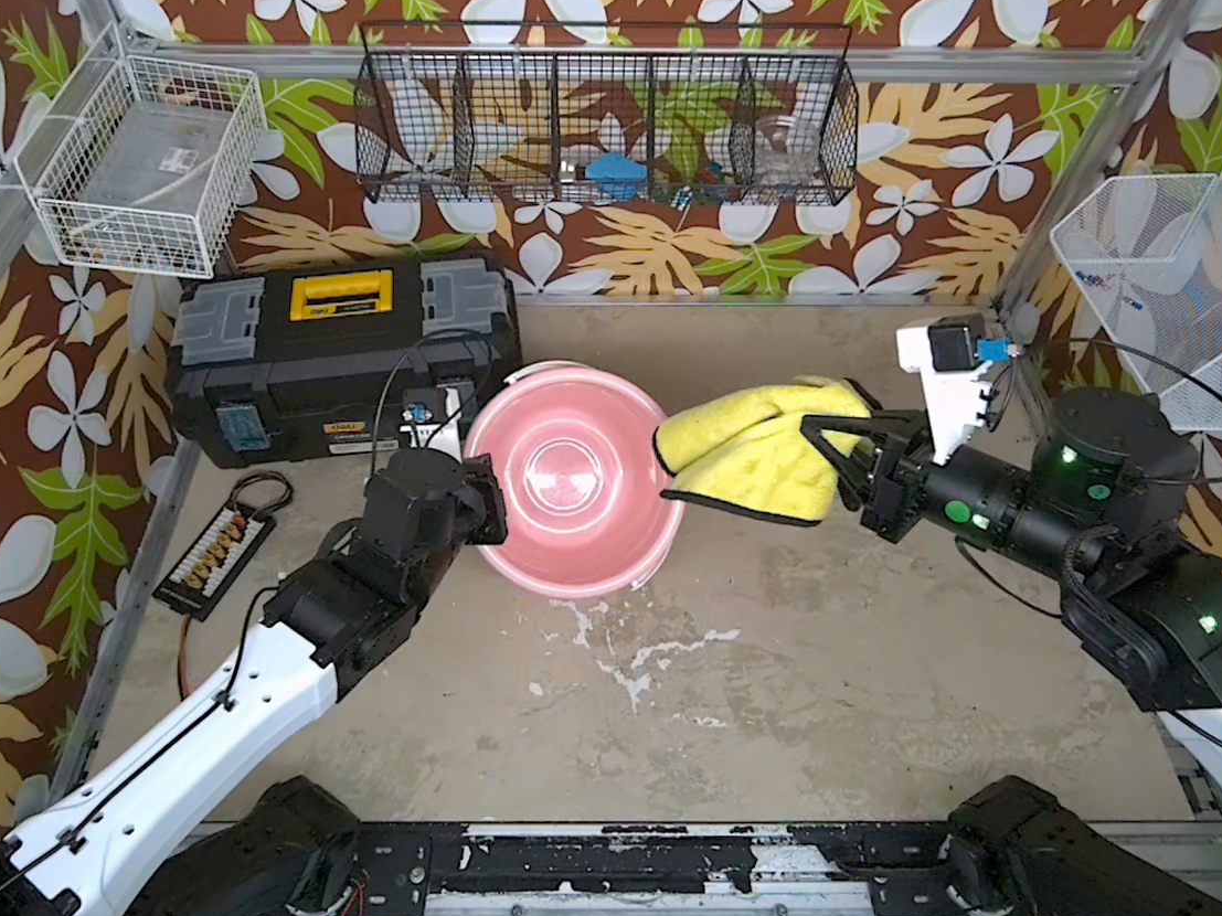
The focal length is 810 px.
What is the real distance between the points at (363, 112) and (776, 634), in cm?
78.5
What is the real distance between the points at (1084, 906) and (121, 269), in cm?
99.5
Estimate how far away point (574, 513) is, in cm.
93.4
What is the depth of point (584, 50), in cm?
94.2
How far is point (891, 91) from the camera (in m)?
1.00
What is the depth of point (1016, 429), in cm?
109.2
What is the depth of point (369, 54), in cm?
92.5
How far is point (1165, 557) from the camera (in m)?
0.47
